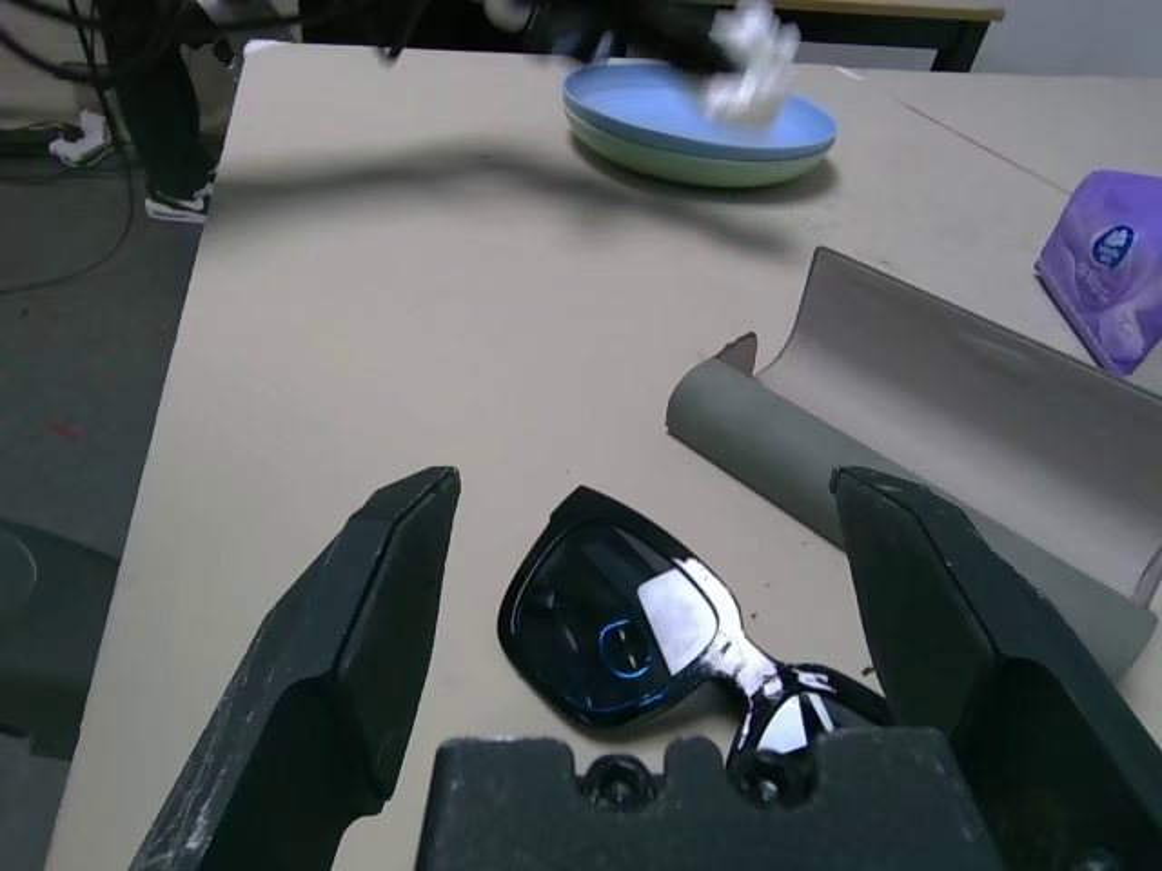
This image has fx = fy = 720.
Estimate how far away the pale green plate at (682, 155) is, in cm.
46.8
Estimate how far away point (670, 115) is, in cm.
53.6
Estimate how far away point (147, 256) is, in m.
1.659
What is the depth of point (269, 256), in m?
0.324
